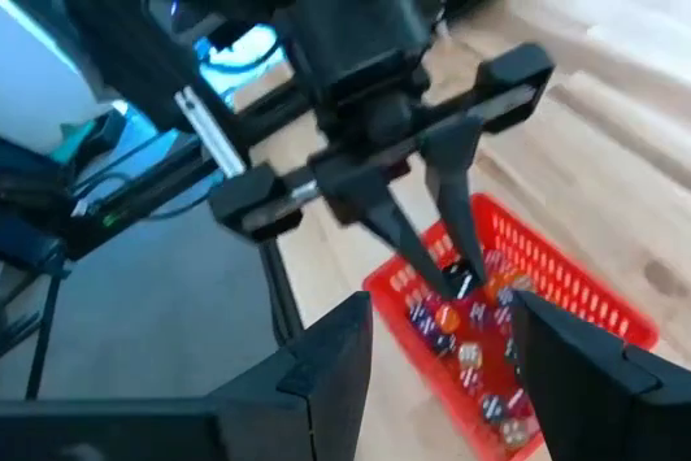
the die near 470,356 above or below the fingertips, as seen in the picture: below
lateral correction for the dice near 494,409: right
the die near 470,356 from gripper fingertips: 20 cm
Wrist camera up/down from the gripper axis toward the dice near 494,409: down
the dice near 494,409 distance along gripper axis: 12 cm
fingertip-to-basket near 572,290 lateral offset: right by 9 cm
